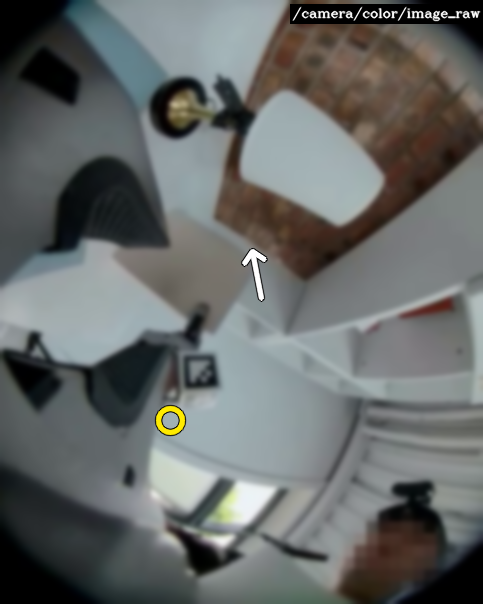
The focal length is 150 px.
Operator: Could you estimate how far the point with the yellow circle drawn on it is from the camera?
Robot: 743 mm
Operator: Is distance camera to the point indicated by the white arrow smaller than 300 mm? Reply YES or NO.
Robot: NO
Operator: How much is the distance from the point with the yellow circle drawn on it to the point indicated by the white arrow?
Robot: 1040 mm
